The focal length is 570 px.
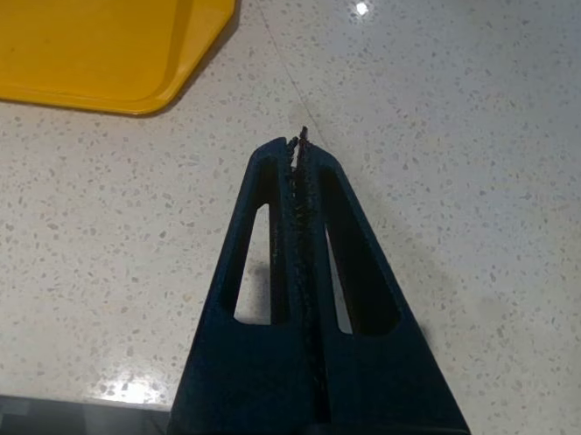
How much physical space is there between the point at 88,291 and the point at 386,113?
0.209 metres

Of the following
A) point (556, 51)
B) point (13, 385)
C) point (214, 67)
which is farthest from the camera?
point (556, 51)

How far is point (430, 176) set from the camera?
355 millimetres

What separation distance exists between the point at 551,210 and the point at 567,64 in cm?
10.4

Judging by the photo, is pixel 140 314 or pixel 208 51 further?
pixel 208 51

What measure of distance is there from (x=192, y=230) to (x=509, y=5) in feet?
0.867

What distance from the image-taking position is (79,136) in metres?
0.329

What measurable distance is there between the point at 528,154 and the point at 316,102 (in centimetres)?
13.7

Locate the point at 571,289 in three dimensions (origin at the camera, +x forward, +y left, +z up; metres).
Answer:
(0.353, -0.166, -0.042)

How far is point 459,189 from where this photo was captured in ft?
1.168

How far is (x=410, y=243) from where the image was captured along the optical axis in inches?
13.53

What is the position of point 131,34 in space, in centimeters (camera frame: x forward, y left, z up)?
(35.1, 10.2, 11.8)

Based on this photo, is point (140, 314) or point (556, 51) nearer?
point (140, 314)

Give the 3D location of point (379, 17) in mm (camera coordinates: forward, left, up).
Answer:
(375, -59, 134)

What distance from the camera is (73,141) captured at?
0.328 m

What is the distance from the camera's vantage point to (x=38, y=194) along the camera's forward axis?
1.043 feet

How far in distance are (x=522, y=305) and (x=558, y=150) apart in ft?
0.339

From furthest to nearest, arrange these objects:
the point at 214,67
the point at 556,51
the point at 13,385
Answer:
the point at 556,51 > the point at 214,67 > the point at 13,385

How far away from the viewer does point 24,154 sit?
32.2cm

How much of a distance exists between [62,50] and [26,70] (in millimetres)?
26

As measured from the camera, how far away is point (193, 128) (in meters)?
0.340

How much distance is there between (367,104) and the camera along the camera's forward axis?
36.0 cm

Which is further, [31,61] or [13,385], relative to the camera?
[31,61]
